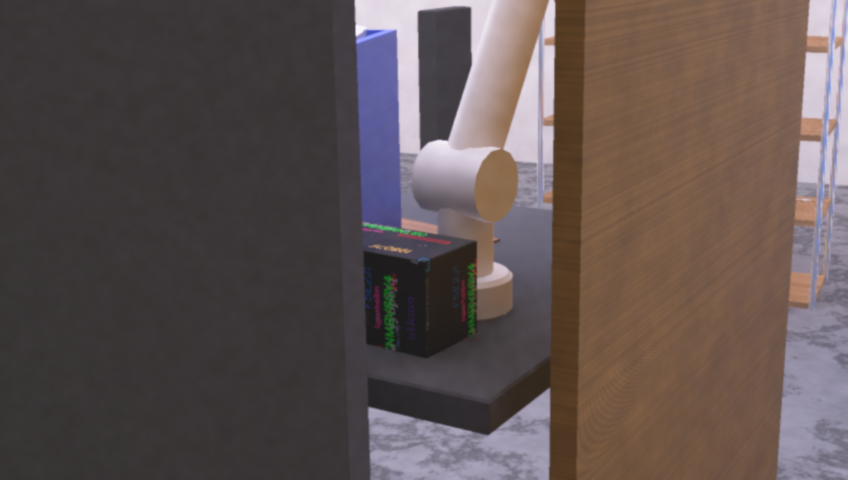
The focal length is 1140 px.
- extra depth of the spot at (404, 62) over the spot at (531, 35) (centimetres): 409.6
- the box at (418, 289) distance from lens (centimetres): 86.5
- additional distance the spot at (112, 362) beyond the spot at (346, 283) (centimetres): 11.0
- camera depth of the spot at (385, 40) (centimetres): 111.6
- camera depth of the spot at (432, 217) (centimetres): 131.2
